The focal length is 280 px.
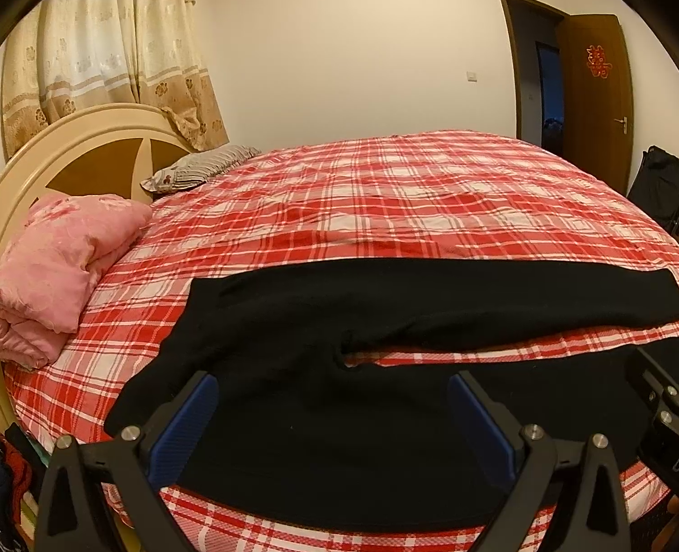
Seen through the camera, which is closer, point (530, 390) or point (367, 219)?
point (530, 390)

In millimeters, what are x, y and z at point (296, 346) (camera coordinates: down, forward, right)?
(65, 247, -40)

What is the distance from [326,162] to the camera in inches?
36.98

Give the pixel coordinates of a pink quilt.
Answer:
(54, 276)

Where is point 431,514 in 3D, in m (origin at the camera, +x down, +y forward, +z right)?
(0.159, 0.127, 0.065)

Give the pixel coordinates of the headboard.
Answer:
[68, 167]

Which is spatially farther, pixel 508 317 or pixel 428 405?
pixel 508 317

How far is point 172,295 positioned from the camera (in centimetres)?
38.3

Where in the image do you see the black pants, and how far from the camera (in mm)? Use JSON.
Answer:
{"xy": [339, 330], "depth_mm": 258}

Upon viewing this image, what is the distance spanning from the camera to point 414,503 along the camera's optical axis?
137 millimetres

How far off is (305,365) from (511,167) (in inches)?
34.53

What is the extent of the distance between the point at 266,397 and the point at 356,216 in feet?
1.22

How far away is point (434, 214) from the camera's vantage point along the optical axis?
493mm

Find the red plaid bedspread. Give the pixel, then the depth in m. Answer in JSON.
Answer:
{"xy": [384, 199], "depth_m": 0.572}

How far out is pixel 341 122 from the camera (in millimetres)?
1870

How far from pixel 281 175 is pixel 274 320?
0.70 metres

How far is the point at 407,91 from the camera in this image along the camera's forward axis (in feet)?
5.81

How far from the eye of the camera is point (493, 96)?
174.8 centimetres

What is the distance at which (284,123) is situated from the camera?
1834 mm

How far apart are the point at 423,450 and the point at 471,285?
0.20m

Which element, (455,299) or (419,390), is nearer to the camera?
(419,390)
